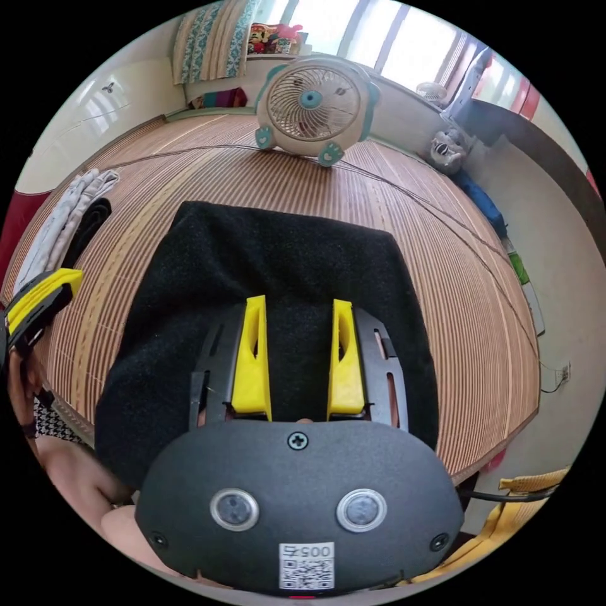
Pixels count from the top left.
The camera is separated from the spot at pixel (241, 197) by 26.5 cm.
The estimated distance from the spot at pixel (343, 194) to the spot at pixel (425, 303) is 27.3 cm.
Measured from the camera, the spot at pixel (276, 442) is 5.4 cm away.
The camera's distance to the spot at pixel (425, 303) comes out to 24.7 cm.
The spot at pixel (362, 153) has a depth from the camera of 52.7 cm.
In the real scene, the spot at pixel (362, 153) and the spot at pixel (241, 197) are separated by 60.1 cm, point to point.
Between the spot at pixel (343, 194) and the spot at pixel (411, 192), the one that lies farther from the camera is the spot at pixel (411, 192).
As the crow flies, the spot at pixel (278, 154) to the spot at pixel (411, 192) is 41.5 cm.
